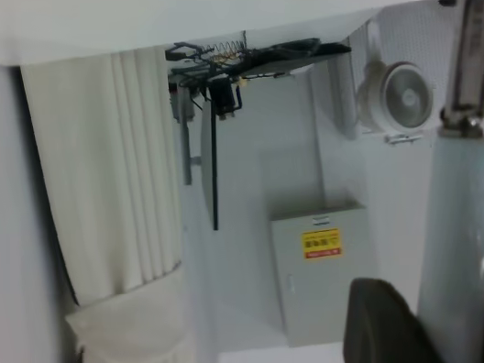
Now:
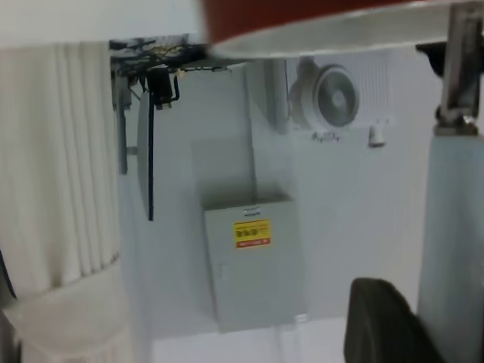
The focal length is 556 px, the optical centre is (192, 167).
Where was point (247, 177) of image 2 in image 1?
[316, 186]
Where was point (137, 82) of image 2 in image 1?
[199, 93]
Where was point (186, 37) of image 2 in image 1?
[244, 41]
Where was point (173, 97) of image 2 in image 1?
[236, 106]
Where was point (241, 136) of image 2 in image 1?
[307, 143]
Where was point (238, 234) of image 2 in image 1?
[307, 244]
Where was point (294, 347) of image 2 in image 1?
out of view
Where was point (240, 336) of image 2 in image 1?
[313, 350]
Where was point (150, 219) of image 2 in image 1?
[216, 229]
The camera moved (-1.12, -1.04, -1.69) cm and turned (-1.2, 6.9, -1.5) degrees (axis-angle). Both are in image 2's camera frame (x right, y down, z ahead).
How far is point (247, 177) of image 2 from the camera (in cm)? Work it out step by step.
Match in image 1: (316, 186)
Lens distortion: small
Corrected for the turn = (316, 186) rotated by (1.2, -6.9, 1.5) degrees = (247, 176)
Disparity in y = 176 - 177 = -1 px, too small to triangulate
Depth ≈ 319.3 cm
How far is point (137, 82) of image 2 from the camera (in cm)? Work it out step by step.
Match in image 1: (199, 93)
Lens distortion: small
Corrected for the turn = (199, 93) rotated by (1.2, -6.9, 1.5) degrees = (134, 80)
Disparity in x = 134 - 137 = -3 px, too small to triangulate
Depth ≈ 208.7 cm
